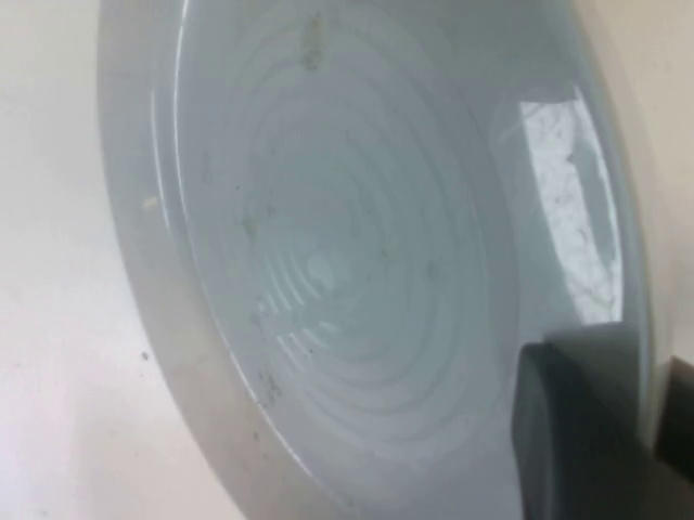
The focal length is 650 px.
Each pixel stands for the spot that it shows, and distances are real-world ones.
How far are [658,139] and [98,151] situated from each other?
0.202 m

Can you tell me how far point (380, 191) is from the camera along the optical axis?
0.147 m

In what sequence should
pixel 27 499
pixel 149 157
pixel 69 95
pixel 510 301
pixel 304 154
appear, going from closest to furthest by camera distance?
pixel 510 301
pixel 304 154
pixel 149 157
pixel 69 95
pixel 27 499

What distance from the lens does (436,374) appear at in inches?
5.92

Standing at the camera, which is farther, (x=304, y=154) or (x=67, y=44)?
(x=67, y=44)

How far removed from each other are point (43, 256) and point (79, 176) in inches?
1.92

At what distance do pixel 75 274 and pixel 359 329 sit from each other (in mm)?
169

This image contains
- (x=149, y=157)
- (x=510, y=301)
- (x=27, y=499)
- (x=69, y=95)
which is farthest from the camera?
(x=27, y=499)

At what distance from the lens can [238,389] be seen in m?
0.219

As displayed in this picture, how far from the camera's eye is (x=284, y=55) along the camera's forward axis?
0.158m

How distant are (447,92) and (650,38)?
0.172 feet

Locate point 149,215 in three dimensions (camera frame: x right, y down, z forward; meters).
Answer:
(-0.064, -0.018, 0.224)

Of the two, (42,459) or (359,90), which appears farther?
(42,459)

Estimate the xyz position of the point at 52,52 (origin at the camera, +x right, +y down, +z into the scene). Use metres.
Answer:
(-0.118, -0.089, 0.273)

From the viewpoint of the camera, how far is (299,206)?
169 millimetres

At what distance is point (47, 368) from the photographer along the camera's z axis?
31.2cm

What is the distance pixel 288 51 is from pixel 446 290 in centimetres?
6.8

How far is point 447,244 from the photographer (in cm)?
13.8

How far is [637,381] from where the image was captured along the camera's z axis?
109 millimetres

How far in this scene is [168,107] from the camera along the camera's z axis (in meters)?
0.205

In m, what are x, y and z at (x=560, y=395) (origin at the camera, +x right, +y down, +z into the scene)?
(0.031, 0.018, 0.093)

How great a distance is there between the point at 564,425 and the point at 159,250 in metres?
0.170
